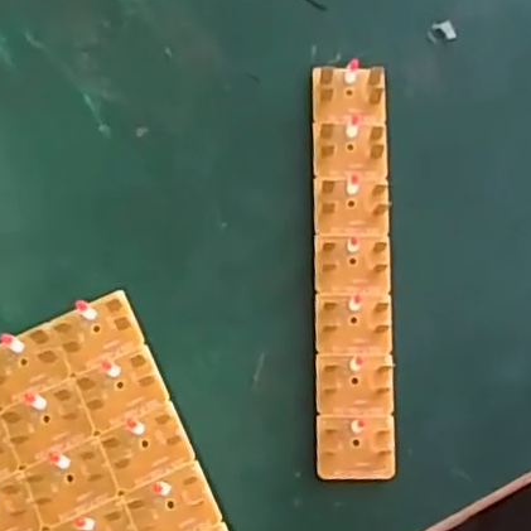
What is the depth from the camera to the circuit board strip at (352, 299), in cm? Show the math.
Opposite edges: (347, 64), (357, 483)
Physical size parallel to the image plane ~ 16.5 cm
Size in pixels = sqrt((357 - 347)**2 + (483 - 64)**2) = 419 px
Focal length ~ 840 px
Distance from the camera = focal length * physical size / size in pixels = 840 * 16.5 / 419 = 33.1 cm
